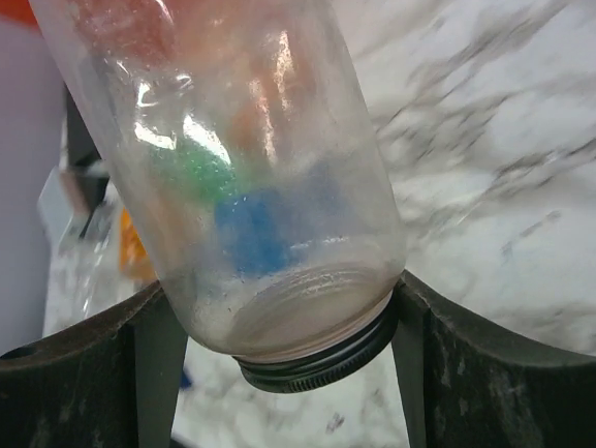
The surface at (539, 201) — depth?
Options: 256 mm | 678 mm | 417 mm | 158 mm
256 mm
How far away from the viewer does the surface at (405, 446) sit?
Options: 302 mm | 499 mm
302 mm
How far would I have to move to get from the surface at (76, 428) to the surface at (51, 369) in a straight line in mm?
15 mm
